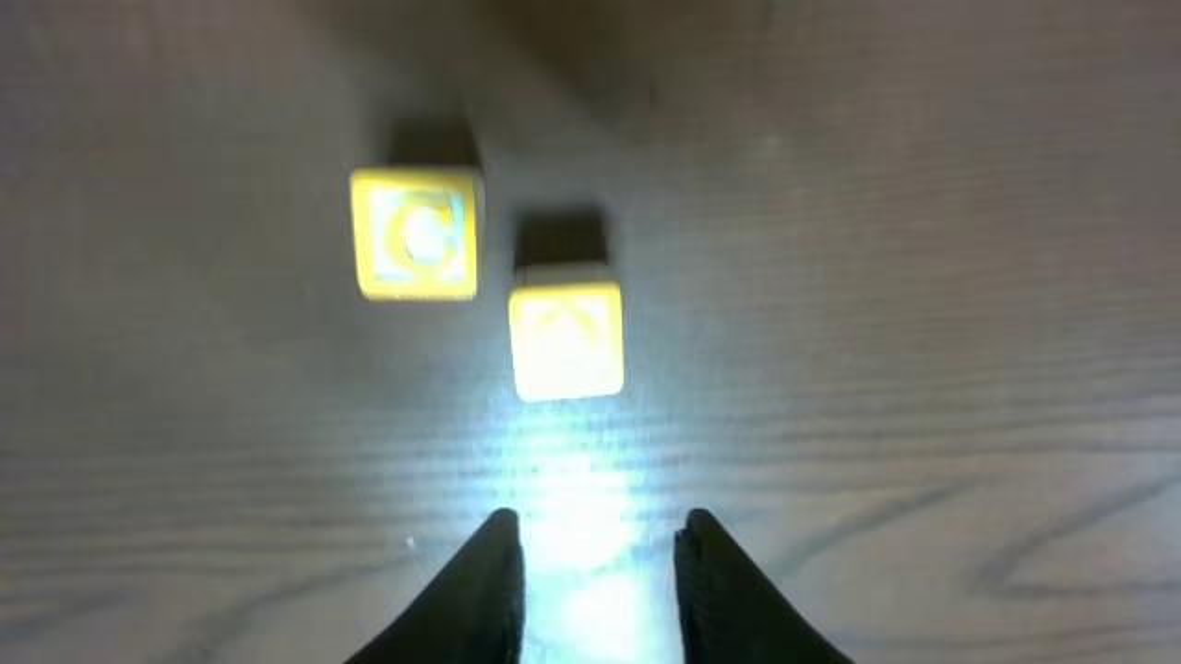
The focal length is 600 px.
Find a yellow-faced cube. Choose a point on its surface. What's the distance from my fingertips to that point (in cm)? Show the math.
Where the fingertips would meet: at (589, 545), depth ≈ 9.5 cm
Yellow-faced cube: at (416, 205), depth ≈ 14.7 cm
Ahead = object depth − fingertip depth = 14.7 − 9.5 = 5.2 cm
Right of the fingertips ≈ -4.3 cm
Down from the fingertips ≈ -6.5 cm
Total distance = √(ahead² + right² + down²) = √(5.2² + (-4.3)² + (-6.5)²) = 9.4 cm
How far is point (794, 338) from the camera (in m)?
0.199
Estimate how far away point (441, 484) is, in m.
0.204
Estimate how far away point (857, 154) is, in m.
0.183
